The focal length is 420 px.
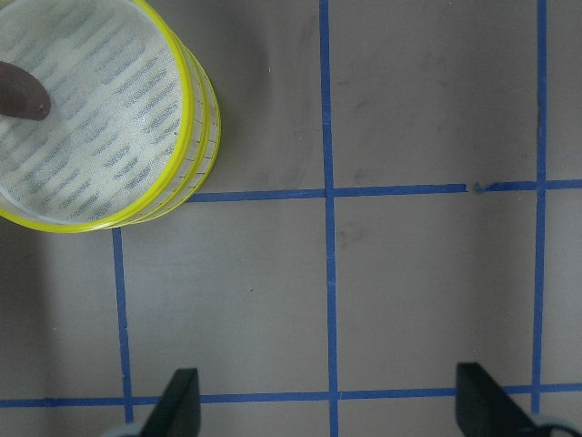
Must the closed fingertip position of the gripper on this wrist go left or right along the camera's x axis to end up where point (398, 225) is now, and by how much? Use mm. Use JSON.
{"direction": "right", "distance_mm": 105}

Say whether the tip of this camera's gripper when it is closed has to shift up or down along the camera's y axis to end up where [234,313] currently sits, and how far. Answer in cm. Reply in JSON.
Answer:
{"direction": "down", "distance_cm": 5.4}

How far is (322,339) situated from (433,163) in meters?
0.24

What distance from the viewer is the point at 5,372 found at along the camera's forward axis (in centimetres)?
49.8

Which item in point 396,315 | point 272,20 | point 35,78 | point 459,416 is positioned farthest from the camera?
point 396,315

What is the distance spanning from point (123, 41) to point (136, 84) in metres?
0.04

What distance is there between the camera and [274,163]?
1.544 feet

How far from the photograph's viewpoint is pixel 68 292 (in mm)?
487

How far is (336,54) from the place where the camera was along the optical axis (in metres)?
0.46

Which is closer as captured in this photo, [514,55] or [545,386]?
[514,55]

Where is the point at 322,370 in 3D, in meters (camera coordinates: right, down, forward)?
(0.030, 0.182, 0.493)

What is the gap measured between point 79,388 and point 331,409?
30.1cm

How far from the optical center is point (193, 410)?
136 mm

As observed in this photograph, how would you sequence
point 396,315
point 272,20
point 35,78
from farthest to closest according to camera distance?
point 396,315, point 272,20, point 35,78

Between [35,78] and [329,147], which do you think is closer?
[35,78]

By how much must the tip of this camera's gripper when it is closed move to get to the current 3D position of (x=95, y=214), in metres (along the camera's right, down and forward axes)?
(-0.197, -0.061, 0.228)

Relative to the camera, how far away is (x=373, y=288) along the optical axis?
1.585ft

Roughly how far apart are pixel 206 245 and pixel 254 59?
21.3cm

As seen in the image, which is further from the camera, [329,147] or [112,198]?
[329,147]

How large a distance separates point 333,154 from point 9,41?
1.065 feet

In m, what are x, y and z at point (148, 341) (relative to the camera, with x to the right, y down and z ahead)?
(-0.173, 0.148, 0.492)

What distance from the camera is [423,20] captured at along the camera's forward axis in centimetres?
45.4

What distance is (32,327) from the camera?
492 millimetres

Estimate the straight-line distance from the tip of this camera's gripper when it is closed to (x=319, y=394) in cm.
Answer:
36.9

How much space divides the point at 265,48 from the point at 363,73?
11.0 centimetres

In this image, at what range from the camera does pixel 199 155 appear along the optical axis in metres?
0.40

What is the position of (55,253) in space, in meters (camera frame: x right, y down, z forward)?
(-0.277, 0.044, 0.483)
